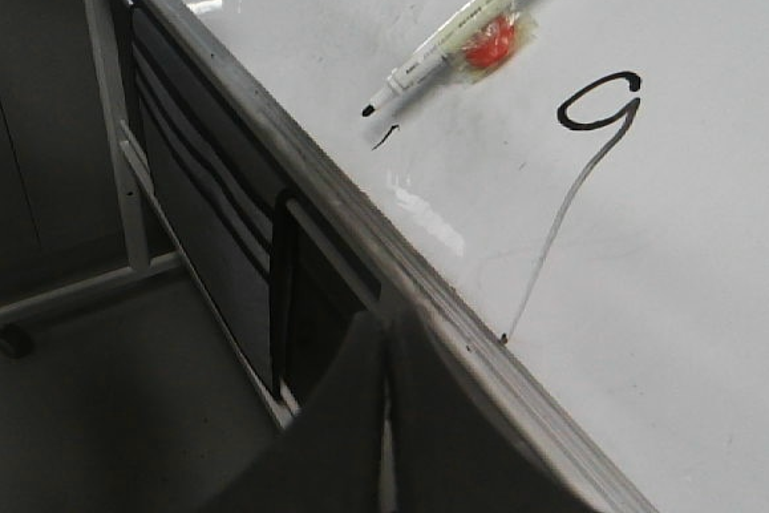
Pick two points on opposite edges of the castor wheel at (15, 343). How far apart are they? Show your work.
Real span ≈ 6.4 cm
Opposite edges: (1, 328), (26, 354)
Apparent span = sqrt((26 - 1)^2 + (354 - 328)^2) = 36 px
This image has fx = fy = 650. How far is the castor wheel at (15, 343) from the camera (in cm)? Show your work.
Distance = focal length * real span / apparent span = 650 * 6.4 / 36 = 115.6 cm
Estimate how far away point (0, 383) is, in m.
1.162
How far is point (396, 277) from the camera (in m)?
0.311
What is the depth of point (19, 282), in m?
1.246
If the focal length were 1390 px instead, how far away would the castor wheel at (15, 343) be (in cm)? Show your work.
Distance = focal length * real span / apparent span = 1390 * 6.4 / 36 = 247.1 cm
